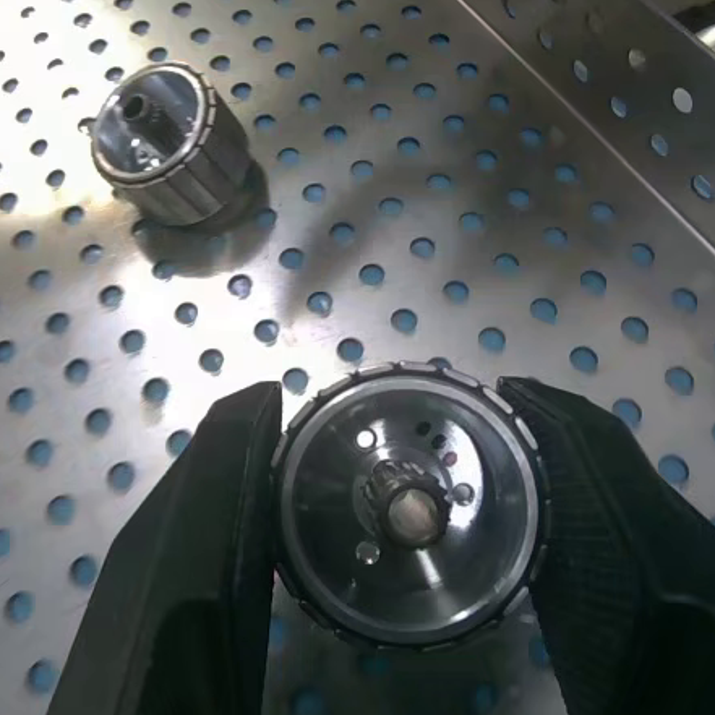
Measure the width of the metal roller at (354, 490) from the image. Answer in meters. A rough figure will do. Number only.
0.04

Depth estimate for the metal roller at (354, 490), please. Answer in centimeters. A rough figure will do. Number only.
9

